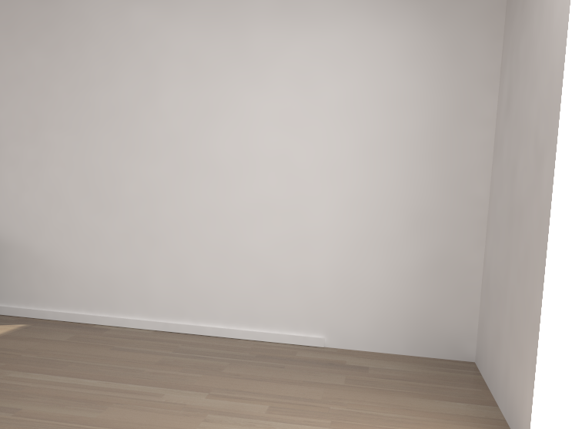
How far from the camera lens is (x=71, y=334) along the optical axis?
4.48 m

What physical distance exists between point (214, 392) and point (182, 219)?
5.30ft

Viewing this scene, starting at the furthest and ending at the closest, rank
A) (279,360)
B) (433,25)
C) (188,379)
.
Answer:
(433,25) > (279,360) > (188,379)

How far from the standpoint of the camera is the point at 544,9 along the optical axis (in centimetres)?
322

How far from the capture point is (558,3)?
2945 millimetres

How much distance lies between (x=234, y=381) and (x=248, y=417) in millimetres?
565

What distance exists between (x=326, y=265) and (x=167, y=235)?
1.13 m

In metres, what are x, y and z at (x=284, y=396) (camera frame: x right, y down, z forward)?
(-0.01, 0.93, 3.45)

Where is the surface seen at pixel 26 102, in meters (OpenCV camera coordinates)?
(-1.85, -0.80, 4.89)

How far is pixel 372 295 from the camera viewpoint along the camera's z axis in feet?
15.0

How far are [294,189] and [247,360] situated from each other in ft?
3.96

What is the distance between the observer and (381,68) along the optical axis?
4522 mm

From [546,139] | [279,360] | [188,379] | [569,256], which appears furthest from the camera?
[279,360]

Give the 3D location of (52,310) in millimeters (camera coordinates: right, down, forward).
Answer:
(-1684, 695, 4902)

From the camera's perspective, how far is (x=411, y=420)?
10.5 feet

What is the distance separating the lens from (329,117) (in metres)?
4.58

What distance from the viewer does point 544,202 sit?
2.89 metres

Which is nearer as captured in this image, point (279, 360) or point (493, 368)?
point (493, 368)

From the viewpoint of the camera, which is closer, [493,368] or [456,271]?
[493,368]

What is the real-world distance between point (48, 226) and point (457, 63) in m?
3.04

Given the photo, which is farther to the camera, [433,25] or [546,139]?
[433,25]

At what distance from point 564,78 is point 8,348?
3.32 meters

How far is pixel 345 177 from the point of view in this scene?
15.0 ft
